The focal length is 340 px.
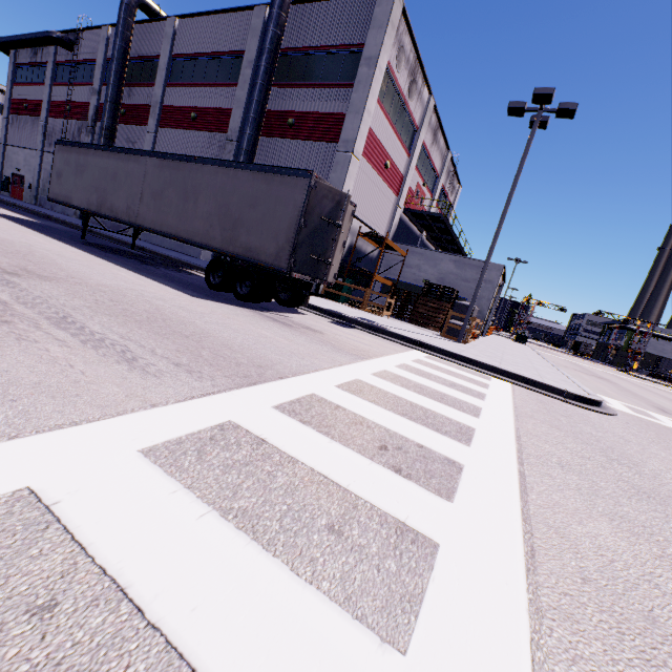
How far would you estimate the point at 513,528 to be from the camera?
8.40 feet

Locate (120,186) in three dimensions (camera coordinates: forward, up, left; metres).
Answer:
(13.34, 5.94, 8.56)

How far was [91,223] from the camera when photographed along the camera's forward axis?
2773 centimetres

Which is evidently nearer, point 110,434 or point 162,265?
point 110,434

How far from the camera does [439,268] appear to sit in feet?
75.5

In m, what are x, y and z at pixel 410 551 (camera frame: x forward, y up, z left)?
(2.01, -1.29, -0.44)

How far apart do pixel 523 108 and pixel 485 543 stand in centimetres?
1659

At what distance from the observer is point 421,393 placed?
18.7 feet

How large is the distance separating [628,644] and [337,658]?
5.51 feet

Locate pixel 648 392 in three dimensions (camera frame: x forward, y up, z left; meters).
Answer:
(23.50, -3.93, -21.85)

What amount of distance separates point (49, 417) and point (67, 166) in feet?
61.1

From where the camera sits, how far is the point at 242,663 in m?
1.23

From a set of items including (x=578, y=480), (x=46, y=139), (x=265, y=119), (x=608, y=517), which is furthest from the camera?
(x=46, y=139)

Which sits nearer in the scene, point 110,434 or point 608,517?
point 110,434

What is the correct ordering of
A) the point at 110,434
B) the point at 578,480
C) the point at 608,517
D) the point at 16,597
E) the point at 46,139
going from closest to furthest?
the point at 16,597 → the point at 110,434 → the point at 608,517 → the point at 578,480 → the point at 46,139

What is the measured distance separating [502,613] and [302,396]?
105 inches

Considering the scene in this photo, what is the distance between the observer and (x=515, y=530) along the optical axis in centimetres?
254

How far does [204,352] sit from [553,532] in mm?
4202

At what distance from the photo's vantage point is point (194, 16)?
71.8 ft

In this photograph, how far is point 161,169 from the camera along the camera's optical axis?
12.1 m

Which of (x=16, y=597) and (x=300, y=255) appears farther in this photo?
(x=300, y=255)

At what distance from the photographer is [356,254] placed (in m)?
21.3

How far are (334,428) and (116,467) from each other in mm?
1892
